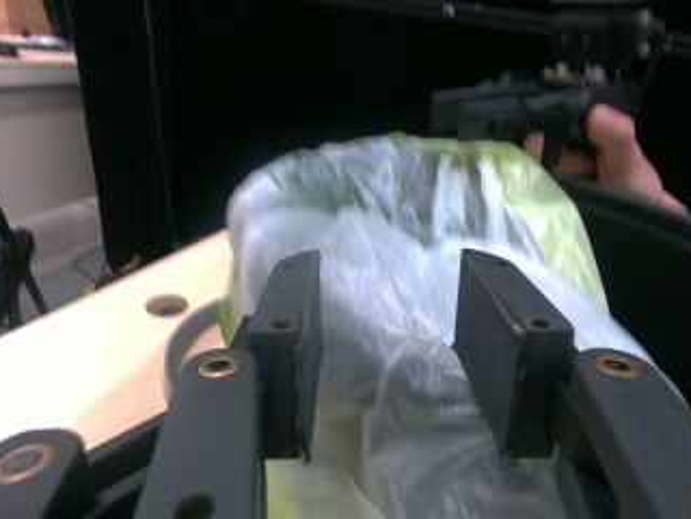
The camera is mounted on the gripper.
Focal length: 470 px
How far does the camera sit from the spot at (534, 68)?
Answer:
108.3 centimetres
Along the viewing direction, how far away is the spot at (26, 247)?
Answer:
108.6 centimetres
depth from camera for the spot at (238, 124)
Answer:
151.1 centimetres
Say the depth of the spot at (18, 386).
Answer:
42.8 centimetres
